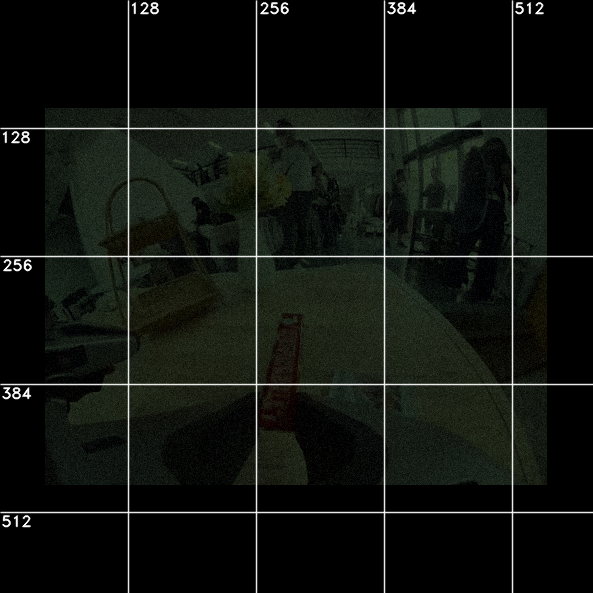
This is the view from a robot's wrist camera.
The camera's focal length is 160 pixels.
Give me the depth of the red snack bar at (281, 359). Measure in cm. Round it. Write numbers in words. Thirteen centimetres.
